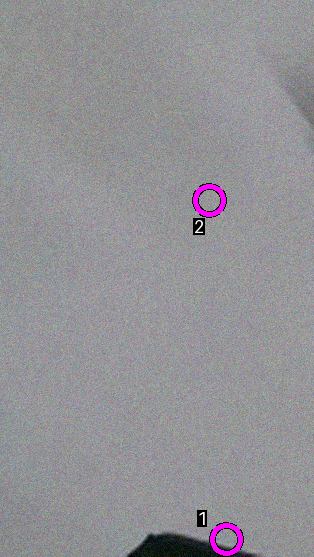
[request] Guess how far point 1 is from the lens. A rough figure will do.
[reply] Approximately 29 cm
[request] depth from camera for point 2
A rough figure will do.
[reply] Approximately 25 cm
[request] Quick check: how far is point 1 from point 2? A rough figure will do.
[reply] Approximately 13 cm
